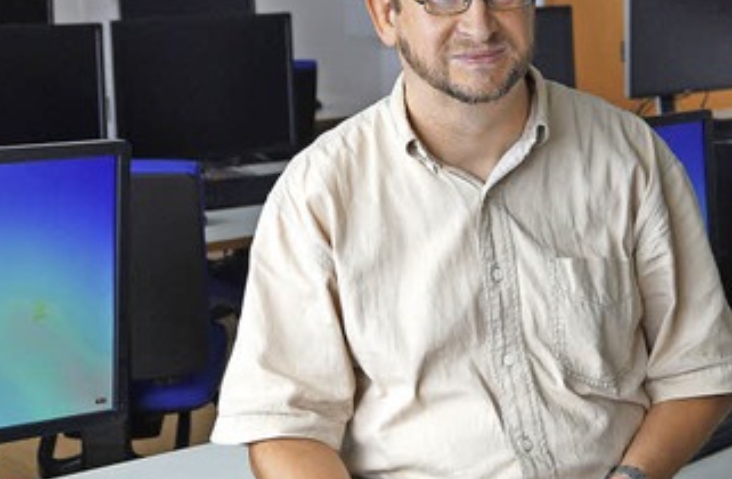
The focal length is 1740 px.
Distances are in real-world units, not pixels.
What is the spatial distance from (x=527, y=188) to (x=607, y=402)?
288mm

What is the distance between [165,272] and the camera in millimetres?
3412

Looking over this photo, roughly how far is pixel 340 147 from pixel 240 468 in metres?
0.56

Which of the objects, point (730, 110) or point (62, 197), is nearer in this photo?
point (62, 197)

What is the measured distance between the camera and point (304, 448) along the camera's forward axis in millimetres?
2077

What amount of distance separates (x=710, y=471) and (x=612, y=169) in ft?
1.80

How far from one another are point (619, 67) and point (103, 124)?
380 cm

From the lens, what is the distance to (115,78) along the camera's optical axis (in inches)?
179

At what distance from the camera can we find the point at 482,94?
2111 mm

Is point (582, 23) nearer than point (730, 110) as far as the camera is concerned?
No

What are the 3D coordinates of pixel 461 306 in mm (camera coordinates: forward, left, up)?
(2122, -117, -82)

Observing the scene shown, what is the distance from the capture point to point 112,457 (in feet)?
11.7

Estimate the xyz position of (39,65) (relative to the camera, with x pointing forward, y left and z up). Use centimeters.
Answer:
(438, 81, 43)

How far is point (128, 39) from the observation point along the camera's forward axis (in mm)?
4583

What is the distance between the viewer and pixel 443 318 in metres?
2.11

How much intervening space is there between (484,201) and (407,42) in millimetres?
219

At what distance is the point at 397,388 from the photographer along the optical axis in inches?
83.3

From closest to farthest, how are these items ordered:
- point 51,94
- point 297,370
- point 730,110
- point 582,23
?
point 297,370, point 51,94, point 730,110, point 582,23

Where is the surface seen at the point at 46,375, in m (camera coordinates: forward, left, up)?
(2.23, 0.40, -0.17)

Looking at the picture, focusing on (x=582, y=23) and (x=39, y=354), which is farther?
(x=582, y=23)

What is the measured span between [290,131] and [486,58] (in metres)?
2.82

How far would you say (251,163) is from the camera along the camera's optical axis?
5198 mm

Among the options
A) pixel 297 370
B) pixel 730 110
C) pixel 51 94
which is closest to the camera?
pixel 297 370
